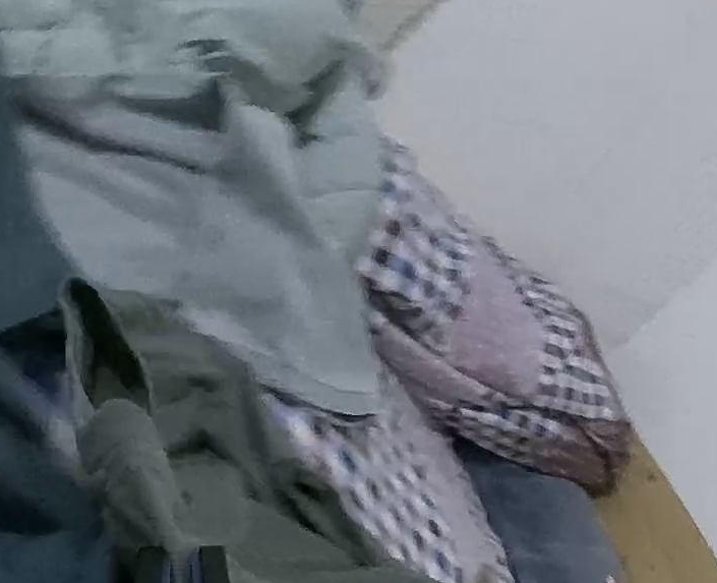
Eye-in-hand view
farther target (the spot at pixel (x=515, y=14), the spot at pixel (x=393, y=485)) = spot at pixel (x=515, y=14)
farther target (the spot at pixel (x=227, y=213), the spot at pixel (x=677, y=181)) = spot at pixel (x=677, y=181)
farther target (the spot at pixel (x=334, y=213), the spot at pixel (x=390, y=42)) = spot at pixel (x=390, y=42)
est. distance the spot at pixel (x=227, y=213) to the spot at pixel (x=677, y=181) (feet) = 5.0
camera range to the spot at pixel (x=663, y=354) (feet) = 5.4
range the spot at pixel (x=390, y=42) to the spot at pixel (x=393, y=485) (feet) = 3.2
